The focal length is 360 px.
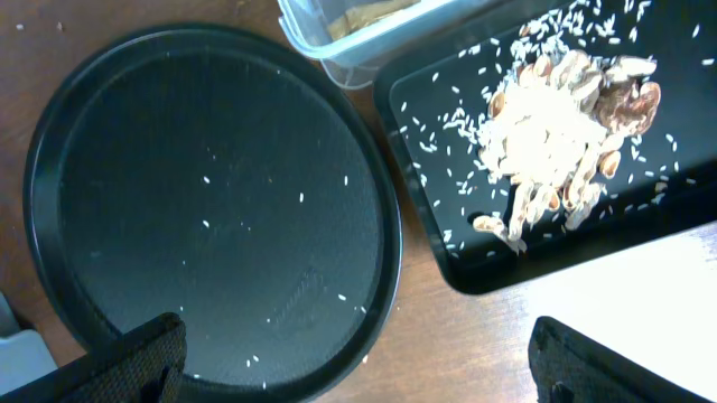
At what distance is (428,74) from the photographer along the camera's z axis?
0.289m

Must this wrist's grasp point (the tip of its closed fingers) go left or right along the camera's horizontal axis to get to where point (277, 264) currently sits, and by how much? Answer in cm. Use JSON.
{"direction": "left", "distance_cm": 7.2}

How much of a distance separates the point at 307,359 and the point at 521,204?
0.240m

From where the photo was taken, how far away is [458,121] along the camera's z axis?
11.48 inches

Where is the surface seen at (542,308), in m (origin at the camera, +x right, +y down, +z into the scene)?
(0.160, 0.092, 0.309)

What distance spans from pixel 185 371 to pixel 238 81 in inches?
11.63

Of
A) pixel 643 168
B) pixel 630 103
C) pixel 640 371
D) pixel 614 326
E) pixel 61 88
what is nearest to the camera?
pixel 640 371

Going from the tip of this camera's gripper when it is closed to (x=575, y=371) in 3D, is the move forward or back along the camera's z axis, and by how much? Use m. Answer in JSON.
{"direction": "back", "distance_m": 0.019}

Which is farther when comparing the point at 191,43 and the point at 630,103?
the point at 191,43

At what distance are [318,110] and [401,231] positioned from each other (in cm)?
12.3

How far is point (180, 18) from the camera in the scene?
0.316m

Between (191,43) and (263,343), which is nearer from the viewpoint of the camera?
(191,43)

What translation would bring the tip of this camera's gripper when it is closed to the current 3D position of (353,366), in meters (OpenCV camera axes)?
(-0.001, 0.116, 0.234)

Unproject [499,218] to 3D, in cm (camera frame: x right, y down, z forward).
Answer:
(11.8, 1.5, 29.8)

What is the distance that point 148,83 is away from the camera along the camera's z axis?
0.327m

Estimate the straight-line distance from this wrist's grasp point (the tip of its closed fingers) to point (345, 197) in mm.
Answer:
223

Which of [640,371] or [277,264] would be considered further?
[277,264]

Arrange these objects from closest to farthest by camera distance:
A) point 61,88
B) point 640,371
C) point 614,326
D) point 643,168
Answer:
1. point 640,371
2. point 643,168
3. point 614,326
4. point 61,88

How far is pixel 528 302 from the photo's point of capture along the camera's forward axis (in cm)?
31.0

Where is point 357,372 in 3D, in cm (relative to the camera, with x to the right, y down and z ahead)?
(0.3, 16.4, 34.6)

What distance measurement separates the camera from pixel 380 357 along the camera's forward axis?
13.38 inches

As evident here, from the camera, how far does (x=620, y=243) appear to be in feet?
0.861

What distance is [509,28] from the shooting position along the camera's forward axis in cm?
27.4

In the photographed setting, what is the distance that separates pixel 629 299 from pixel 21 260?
590 millimetres

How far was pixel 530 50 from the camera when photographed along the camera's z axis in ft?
0.902

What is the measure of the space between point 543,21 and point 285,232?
26.9 cm

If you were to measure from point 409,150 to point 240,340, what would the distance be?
0.245 meters
